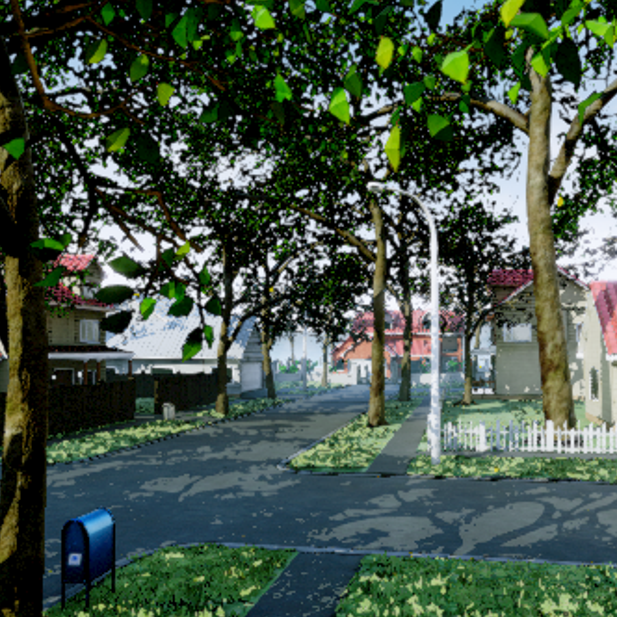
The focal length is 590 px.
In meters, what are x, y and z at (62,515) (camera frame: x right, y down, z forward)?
(-5.48, 4.73, 13.80)

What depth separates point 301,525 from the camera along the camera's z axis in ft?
40.8

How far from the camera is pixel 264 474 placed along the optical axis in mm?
17772

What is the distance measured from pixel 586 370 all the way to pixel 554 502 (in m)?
17.2

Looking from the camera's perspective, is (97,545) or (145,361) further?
(145,361)

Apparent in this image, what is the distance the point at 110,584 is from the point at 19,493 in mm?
4609

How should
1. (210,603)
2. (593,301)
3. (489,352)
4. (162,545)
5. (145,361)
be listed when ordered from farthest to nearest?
(145,361) → (489,352) → (593,301) → (162,545) → (210,603)

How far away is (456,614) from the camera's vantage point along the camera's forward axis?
7.75 meters

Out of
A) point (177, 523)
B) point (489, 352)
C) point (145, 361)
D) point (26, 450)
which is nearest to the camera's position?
point (26, 450)

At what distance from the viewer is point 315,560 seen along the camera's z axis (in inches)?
402

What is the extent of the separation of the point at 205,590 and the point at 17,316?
17.3ft

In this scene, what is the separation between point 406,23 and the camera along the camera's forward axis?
5923 millimetres

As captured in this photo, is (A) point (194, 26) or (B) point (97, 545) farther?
(B) point (97, 545)

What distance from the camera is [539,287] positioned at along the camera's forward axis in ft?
70.8

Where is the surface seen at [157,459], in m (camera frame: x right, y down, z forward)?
(-5.09, 5.28, 20.76)

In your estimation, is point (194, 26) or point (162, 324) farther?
point (162, 324)

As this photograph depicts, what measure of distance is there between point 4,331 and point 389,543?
7953 millimetres

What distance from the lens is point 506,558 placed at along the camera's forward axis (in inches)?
394

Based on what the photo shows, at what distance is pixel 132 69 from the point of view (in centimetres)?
201

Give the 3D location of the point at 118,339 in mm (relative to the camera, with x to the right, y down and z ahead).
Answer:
(-15521, 2772, 51223)

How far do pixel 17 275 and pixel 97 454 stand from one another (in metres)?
17.9

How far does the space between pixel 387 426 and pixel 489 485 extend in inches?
497

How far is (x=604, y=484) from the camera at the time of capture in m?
15.5
